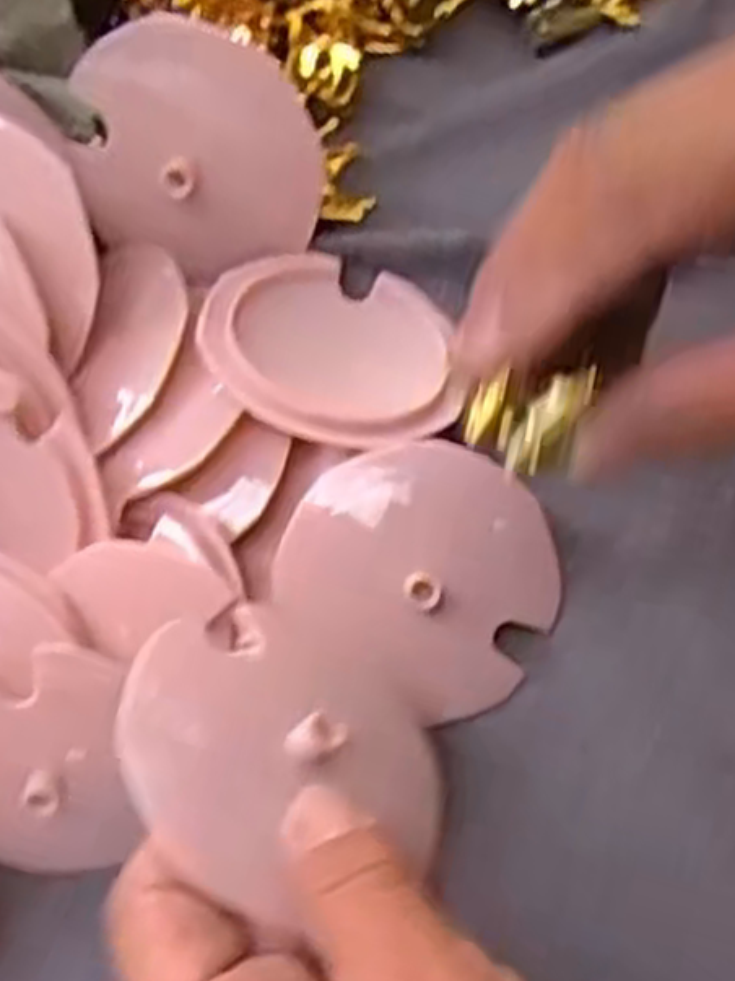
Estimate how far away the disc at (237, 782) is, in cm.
26.1
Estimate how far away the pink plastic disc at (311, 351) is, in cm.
35.7
